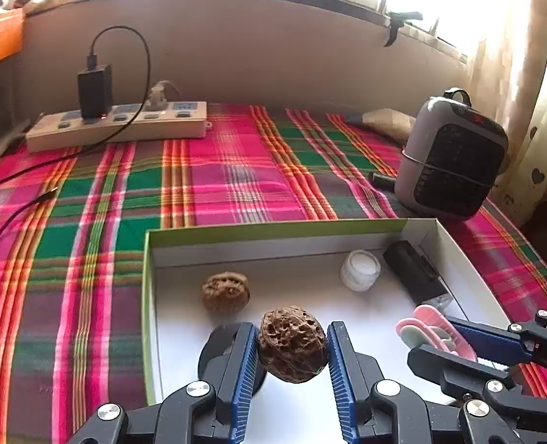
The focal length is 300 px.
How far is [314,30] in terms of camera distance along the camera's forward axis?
17.67 inches

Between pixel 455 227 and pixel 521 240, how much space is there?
154mm

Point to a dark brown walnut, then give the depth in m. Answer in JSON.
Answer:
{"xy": [292, 345], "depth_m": 0.103}

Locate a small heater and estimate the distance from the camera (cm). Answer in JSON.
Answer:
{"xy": [452, 157], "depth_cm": 26.3}

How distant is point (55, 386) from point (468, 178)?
39.4cm

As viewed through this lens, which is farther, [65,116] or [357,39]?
[357,39]

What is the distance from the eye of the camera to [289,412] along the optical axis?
0.138 meters

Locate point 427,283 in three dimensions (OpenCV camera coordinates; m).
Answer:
(0.116, 0.044, 0.202)

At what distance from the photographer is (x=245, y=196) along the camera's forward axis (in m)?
0.279

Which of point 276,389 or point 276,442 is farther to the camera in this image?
point 276,389

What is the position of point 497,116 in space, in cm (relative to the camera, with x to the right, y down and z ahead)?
(41.5, -21.5, 42.8)

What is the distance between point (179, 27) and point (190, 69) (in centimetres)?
7.8

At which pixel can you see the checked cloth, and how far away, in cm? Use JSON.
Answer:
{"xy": [218, 177], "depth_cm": 29.6}

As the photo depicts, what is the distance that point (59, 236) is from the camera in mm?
204

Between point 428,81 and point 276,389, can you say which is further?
point 428,81

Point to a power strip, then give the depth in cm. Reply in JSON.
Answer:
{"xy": [118, 120], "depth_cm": 32.4}

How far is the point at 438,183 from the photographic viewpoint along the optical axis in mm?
281

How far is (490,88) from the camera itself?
420mm

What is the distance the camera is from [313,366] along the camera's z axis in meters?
0.101

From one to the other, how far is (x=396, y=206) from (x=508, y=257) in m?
0.171

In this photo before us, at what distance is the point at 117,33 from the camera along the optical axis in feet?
1.212
